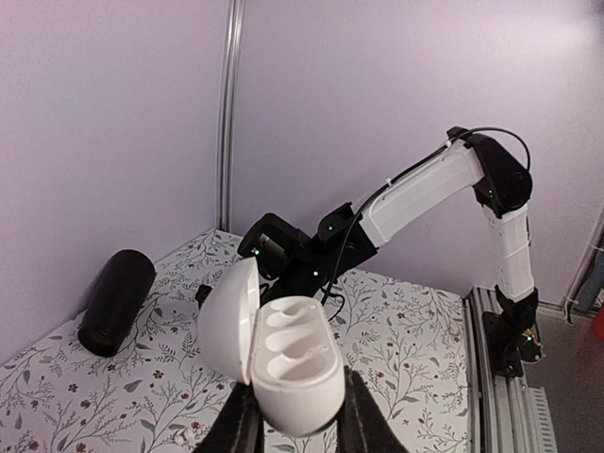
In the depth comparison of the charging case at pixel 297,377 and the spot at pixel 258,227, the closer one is the charging case at pixel 297,377.
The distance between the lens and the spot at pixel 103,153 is 20 inches.
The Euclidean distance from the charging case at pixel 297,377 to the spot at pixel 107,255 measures 25 inches.
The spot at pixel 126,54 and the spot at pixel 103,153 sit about 7 inches from each other.
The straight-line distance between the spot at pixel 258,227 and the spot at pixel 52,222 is 14 inches.
